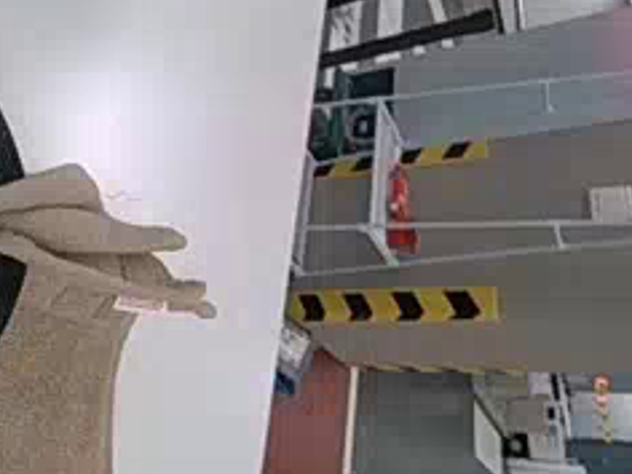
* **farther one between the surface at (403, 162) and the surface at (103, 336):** surface at (403, 162)
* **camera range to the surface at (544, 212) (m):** 2.16
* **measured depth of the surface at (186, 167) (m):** 0.41
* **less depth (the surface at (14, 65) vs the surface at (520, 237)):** surface at (14, 65)
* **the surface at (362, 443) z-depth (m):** 3.24
